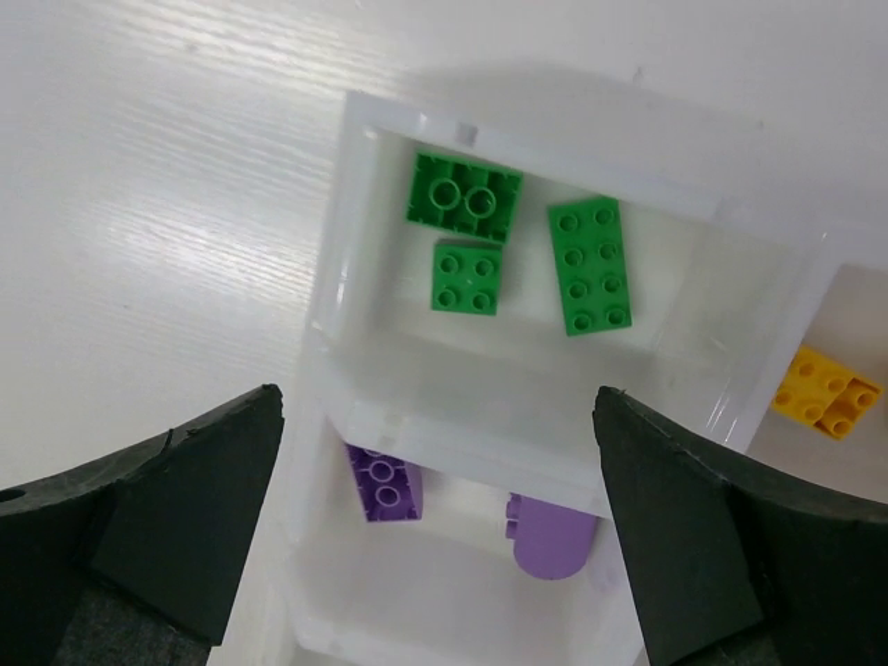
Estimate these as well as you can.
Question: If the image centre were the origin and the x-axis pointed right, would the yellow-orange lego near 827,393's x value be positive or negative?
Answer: Positive.

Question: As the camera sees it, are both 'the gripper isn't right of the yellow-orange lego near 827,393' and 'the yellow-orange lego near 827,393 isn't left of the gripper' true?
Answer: Yes.

